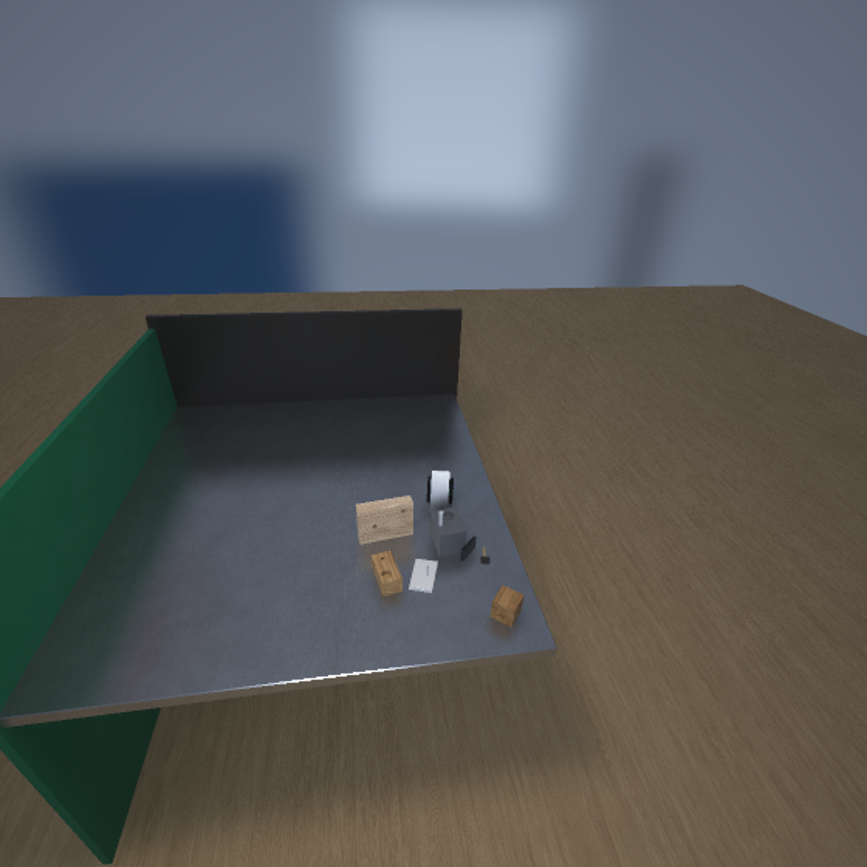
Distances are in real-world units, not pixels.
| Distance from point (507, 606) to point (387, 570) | 275 millimeters |
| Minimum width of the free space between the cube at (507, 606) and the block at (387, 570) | 205 millimeters |
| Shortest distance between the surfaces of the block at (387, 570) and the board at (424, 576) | 16 millimeters |
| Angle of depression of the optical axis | 32 deg |
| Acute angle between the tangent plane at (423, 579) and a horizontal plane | 2 deg |
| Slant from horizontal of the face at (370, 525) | 90 deg |
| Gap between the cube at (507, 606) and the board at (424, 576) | 140 millimeters |
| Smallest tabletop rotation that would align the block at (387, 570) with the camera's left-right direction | 69 deg |
